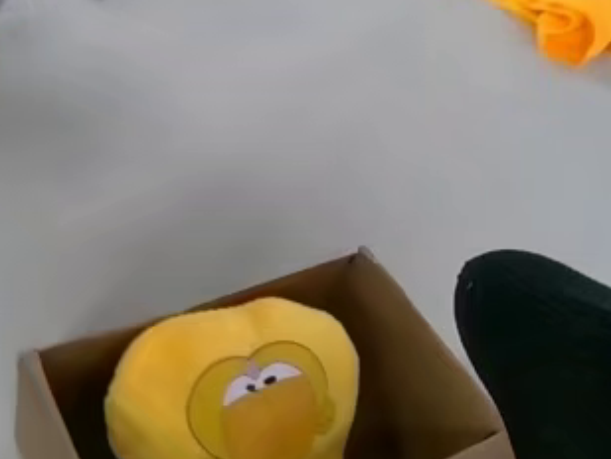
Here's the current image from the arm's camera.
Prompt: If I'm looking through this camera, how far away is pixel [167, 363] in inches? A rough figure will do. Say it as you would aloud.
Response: Nine inches.

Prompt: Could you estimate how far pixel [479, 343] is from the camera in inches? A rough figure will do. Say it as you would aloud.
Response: Four inches.

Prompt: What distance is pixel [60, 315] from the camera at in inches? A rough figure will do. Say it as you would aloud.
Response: Thirteen inches.

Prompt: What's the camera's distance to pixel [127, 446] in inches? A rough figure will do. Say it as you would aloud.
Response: Nine inches.

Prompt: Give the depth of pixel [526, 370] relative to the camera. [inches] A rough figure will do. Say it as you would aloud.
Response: Three inches.

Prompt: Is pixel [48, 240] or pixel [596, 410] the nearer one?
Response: Pixel [596, 410].

